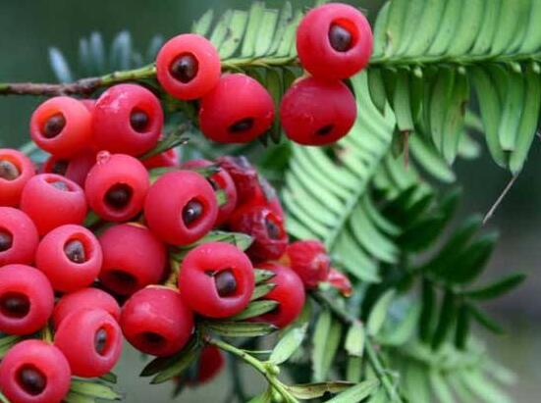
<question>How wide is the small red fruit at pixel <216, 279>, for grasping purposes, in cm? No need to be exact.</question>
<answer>1 cm</answer>
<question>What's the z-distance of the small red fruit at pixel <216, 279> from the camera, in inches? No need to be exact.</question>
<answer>9 in</answer>
